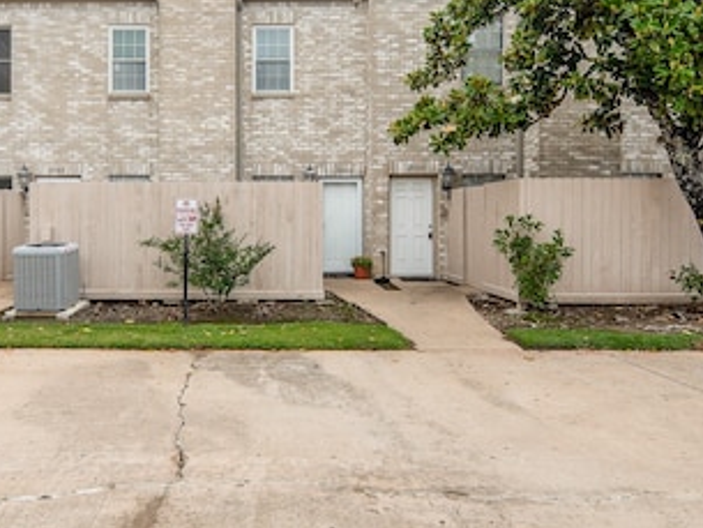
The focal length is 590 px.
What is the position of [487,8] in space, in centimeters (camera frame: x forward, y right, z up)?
(918, 217, 415)

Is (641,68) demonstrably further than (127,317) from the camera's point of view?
No

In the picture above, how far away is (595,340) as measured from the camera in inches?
319

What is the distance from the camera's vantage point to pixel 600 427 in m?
5.33

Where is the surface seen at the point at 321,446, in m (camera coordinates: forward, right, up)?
(4.68, -0.26, -1.33)

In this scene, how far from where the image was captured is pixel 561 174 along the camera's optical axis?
13.2 metres

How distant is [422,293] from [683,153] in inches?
197

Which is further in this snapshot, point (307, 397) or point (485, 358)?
point (485, 358)

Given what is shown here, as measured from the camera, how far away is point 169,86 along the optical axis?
1286 centimetres

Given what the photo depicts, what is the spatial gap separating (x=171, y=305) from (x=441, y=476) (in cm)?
690

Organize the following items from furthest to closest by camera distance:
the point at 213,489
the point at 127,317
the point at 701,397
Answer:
the point at 127,317
the point at 701,397
the point at 213,489

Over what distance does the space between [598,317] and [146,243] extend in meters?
7.25

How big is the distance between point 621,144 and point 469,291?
5004 mm

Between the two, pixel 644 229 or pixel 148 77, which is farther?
pixel 148 77

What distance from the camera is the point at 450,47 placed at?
32.3ft

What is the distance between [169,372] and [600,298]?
293 inches

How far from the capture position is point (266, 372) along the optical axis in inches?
257

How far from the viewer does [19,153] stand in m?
13.2

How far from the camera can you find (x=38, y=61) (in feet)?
42.4

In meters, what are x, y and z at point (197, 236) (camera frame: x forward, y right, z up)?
(9.38, -2.54, 0.48)

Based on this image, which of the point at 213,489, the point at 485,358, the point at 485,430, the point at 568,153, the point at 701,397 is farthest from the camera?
the point at 568,153

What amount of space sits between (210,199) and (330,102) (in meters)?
4.87

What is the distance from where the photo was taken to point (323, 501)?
3.85 metres
